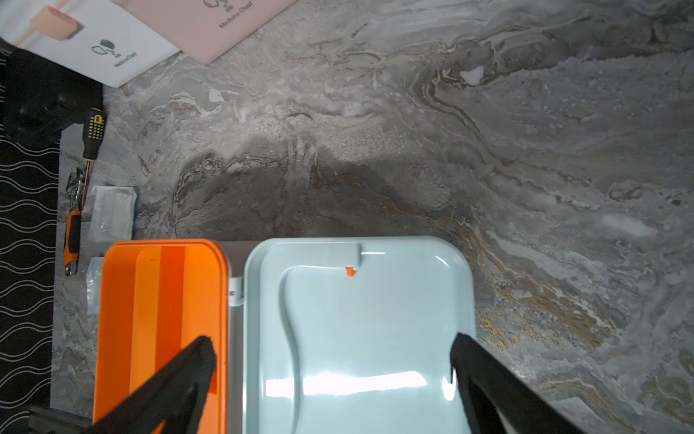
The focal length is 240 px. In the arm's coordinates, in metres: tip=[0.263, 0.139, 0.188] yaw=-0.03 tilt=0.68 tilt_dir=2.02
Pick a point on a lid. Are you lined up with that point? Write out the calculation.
Lid: at (358, 309)
Going straight down, the gripper lands at: (381, 300)
Gap right in the image: about -0.018 m
Gap up in the image: about -0.008 m
Image right, in the arm's axes = (cos(yaw), sin(yaw)) = (cos(-0.03), sin(-0.03)) = (1.000, -0.030)
Image up, in the arm's axes = (-sin(yaw), cos(yaw)) = (0.030, 1.000)
Move = gap right * image right + gap up * image up = -0.018 * (1.000, -0.030) + (-0.008) * (0.030, 1.000) = (-0.018, -0.007) m
Goal = tip + move = (0.263, 0.139) + (-0.018, -0.007) = (0.245, 0.132) m
Length of the move = sqrt((-0.018)^2 + (-0.007)^2) = 0.019 m
Lined up (within 0.02 m)? 0.019 < 0.02, so yes
